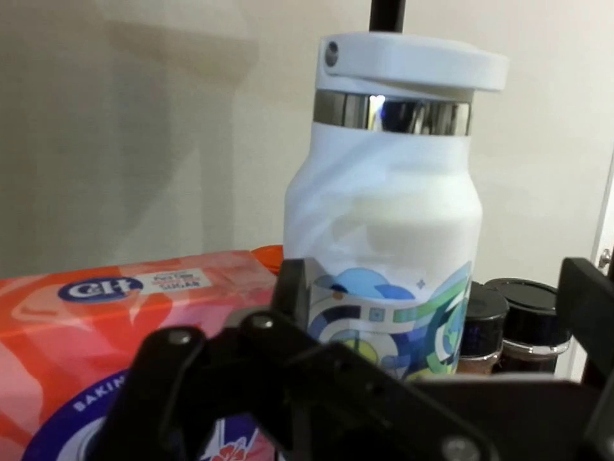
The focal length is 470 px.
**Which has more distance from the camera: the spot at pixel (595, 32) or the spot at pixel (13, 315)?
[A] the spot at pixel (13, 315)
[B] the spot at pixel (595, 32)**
B

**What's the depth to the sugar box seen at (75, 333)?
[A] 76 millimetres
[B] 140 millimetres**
B

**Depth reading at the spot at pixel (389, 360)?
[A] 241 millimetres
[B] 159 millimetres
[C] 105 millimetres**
B

